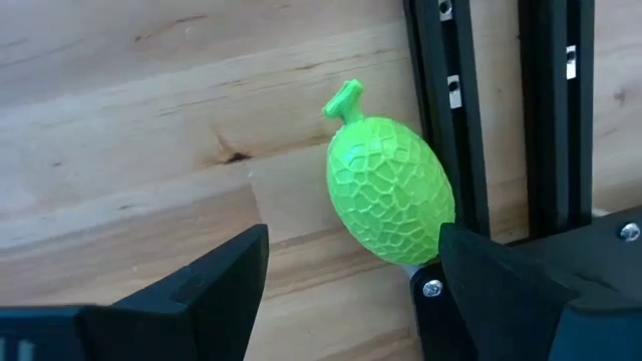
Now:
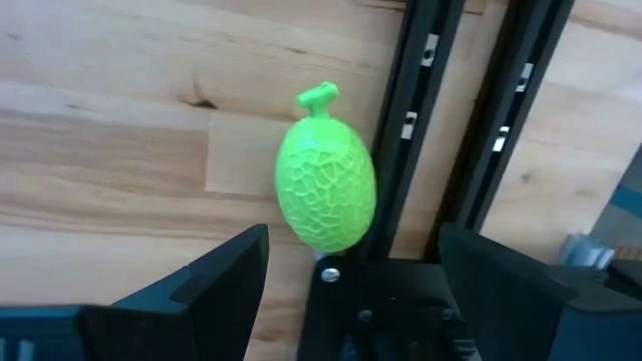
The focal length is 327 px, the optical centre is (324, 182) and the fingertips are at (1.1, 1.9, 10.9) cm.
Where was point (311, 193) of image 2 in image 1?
[375, 203]
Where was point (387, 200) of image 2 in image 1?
[463, 182]
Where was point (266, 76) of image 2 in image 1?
[286, 105]
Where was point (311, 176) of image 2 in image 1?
[369, 186]
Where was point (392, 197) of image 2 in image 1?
[469, 177]
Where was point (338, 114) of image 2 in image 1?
[373, 111]
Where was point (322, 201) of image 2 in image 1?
[391, 208]
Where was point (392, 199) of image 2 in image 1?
[470, 180]
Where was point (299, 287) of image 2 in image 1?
[402, 313]
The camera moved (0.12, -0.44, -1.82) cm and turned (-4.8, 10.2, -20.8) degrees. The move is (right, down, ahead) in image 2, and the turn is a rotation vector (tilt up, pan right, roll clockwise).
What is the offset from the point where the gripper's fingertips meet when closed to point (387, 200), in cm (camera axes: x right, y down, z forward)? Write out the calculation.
In image 1: (463, 182)
Lens distortion: small
Corrected for the turn = (463, 182) rotated by (4.8, -10.2, 20.8) degrees = (396, 192)
Shift in x = 396 - 387 = 9 px, too small to triangulate
Depth by eye ~ 18.0 cm
Right of the camera = (x - centre x) * depth / focal length = (387 - 324) * 18.0 / 327 = 3.5 cm
Down from the camera = (y - centre y) * depth / focal length = (200 - 182) * 18.0 / 327 = 1.0 cm
From the fingertips = (right, down, depth) - fingertips = (3.5, 1.0, 18.0) - (1.1, 1.9, 10.9) = (2.4, -0.9, 7.1) cm
Between the fingers? no
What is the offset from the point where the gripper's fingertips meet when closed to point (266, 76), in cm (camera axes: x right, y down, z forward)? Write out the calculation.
In image 1: (286, 105)
Lens distortion: small
Corrected for the turn = (286, 105) rotated by (4.8, -10.2, 20.8) degrees = (262, 53)
Shift in y = 53 - 76 = -23 px
Pixels from centre = 53 - 182 = -129 px
Depth = (focal length * move down - pixels from centre * move ahead) / shift = (327 * (-0.44) - (-129) * (-1.82)) / (-23) = (-143.88 - 234.78) / (-23) = -378.66 / (-23) = 16.5 cm
Right of the camera = (x - centre x) * depth / focal length = (266 - 324) * 16.5 / 327 = -2.9 cm
Down from the camera = (y - centre y) * depth / focal length = (76 - 182) * 16.5 / 327 = -5.3 cm
From the fingertips = (right, down, depth) - fingertips = (-2.9, -5.3, 16.5) - (1.1, 1.9, 10.9) = (-4.0, -7.2, 5.6) cm
Between the fingers? no
